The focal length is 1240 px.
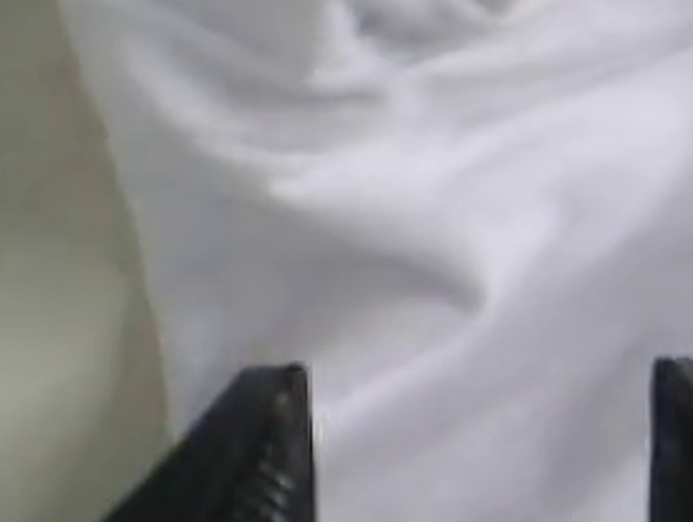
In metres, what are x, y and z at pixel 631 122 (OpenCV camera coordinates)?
(0.048, -0.023, 0.206)

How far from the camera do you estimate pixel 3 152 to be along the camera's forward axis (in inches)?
8.40

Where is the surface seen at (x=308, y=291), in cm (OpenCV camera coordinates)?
(-0.6, 0.5, 20.9)

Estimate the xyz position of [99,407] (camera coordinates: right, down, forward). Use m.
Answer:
(-0.040, 0.023, 0.212)

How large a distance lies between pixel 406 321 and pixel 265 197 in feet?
0.101

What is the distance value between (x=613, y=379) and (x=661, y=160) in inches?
1.47

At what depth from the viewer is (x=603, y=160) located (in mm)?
206

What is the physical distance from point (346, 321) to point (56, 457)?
0.169ft

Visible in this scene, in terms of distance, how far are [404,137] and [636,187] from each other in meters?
0.040

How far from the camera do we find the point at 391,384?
0.206 metres

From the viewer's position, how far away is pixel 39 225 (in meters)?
0.213

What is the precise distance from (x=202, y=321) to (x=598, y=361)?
0.066 m

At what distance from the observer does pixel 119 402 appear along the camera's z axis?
212 mm

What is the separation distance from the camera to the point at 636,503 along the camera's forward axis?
205 millimetres

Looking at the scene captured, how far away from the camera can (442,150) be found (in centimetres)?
20.7

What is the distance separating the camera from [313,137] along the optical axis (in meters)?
0.206

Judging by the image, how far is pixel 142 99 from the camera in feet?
0.681

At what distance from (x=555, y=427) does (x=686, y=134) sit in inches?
2.10
